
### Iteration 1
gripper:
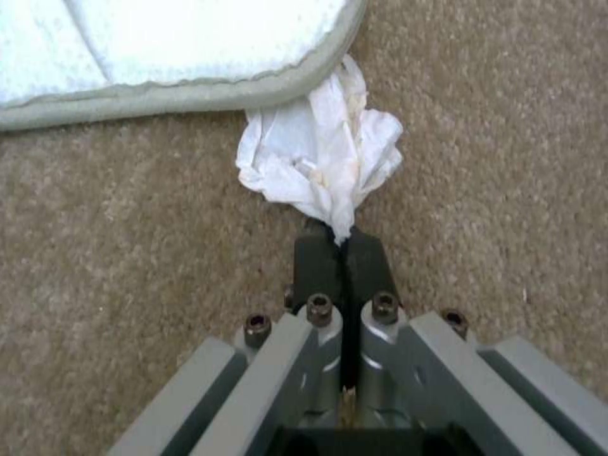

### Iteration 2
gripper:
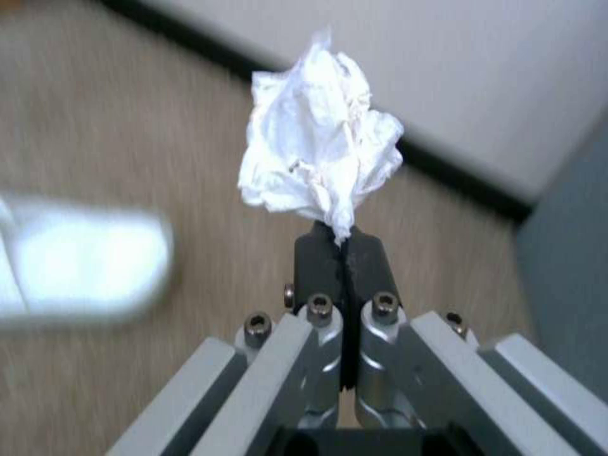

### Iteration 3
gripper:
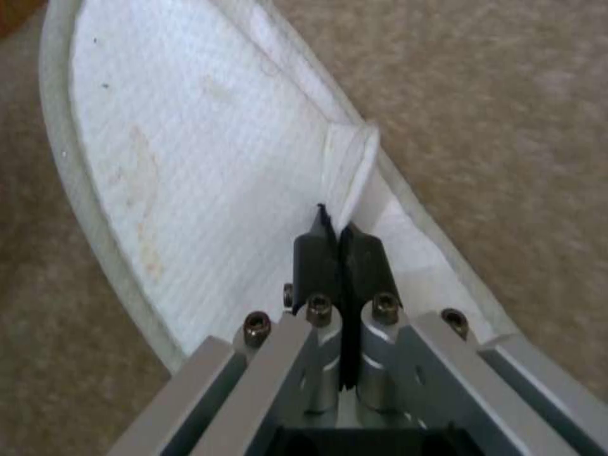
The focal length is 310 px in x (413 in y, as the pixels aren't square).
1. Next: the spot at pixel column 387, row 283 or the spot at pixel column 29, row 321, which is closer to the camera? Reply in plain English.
The spot at pixel column 387, row 283, I think.
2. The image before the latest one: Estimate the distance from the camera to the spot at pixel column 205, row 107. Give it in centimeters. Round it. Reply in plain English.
Close to 52 centimeters.
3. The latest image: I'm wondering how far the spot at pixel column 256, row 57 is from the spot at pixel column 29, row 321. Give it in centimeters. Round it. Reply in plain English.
That's roughly 16 centimeters.
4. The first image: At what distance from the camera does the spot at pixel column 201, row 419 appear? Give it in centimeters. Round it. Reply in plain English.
It's 7 centimeters away.
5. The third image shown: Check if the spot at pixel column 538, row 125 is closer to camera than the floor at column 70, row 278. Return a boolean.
true
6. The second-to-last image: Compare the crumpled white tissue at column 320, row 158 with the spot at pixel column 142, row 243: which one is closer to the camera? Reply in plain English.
the crumpled white tissue at column 320, row 158
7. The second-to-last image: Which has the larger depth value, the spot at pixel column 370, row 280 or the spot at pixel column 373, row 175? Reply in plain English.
The spot at pixel column 373, row 175, by depth.
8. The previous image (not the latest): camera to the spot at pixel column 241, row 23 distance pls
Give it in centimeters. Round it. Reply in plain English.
About 50 centimeters.
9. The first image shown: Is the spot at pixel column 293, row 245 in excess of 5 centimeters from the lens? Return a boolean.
true
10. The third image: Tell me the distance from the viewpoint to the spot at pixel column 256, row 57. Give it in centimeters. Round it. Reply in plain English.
Close to 17 centimeters.
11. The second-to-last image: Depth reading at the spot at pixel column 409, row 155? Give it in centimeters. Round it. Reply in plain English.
Roughly 52 centimeters.
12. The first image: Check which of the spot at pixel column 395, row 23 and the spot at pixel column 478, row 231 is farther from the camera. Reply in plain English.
The spot at pixel column 395, row 23 is further.
